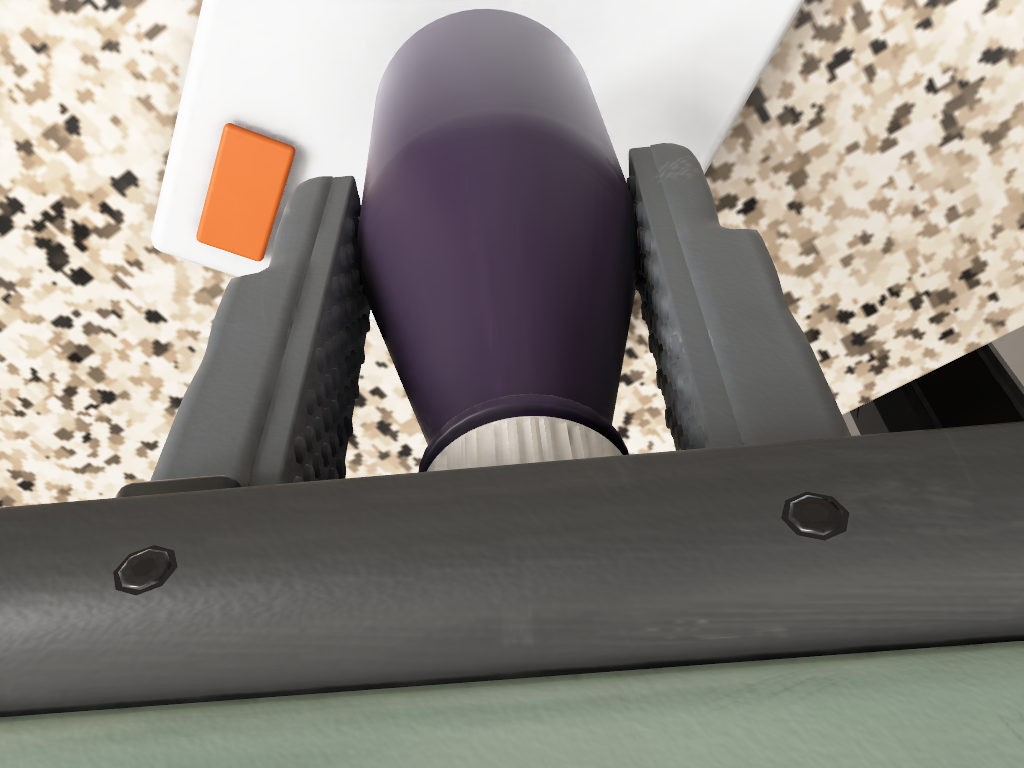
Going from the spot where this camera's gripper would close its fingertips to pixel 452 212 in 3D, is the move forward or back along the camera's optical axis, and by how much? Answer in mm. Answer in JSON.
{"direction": "back", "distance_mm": 35}

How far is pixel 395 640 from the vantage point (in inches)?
2.61

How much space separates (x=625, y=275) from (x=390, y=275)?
3.2 cm

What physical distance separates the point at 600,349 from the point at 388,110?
69 millimetres

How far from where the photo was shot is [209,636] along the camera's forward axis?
68mm

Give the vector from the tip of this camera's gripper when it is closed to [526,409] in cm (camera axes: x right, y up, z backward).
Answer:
(0.4, -3.1, 6.0)

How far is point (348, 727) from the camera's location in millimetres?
61

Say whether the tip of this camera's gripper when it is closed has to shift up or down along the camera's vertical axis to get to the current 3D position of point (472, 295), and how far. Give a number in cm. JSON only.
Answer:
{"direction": "down", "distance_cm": 1.7}

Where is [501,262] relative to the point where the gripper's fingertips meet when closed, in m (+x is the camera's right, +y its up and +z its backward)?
(0.001, -0.013, 0.042)

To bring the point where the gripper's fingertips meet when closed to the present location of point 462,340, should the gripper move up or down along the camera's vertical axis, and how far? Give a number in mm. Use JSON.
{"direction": "down", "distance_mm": 23}

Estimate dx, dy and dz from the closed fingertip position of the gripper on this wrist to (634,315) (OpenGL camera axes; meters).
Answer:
(0.039, -0.008, -0.127)

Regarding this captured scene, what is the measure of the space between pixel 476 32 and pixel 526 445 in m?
0.10

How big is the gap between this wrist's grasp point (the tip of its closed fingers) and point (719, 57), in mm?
102

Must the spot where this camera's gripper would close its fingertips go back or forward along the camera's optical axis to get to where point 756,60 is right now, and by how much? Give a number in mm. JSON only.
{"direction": "forward", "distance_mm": 72}

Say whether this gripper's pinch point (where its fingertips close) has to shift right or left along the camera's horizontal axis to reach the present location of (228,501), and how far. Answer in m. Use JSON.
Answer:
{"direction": "left", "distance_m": 0.021}

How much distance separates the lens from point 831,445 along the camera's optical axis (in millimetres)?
77

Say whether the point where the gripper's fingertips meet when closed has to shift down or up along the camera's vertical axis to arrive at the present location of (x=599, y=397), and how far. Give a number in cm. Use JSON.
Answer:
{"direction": "down", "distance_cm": 3.0}

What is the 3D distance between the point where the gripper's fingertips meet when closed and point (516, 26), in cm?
3.9

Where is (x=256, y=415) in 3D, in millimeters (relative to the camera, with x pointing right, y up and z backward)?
(-28, -3, -107)

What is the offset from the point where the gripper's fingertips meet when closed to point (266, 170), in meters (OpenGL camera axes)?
(-0.059, 0.025, -0.082)
